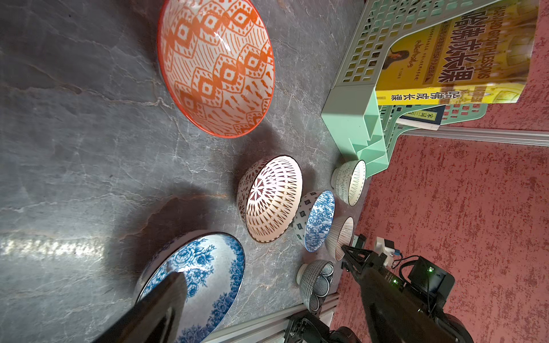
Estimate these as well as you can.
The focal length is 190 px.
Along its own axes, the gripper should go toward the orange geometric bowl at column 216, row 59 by 6 centimeters left and 9 centimeters up.
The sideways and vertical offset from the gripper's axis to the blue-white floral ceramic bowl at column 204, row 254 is 8 centimeters left and 11 centimeters down.
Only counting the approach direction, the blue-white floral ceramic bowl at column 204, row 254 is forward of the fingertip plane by 11 centimeters.
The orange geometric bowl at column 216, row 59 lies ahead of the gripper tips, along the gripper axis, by 17 centimeters.
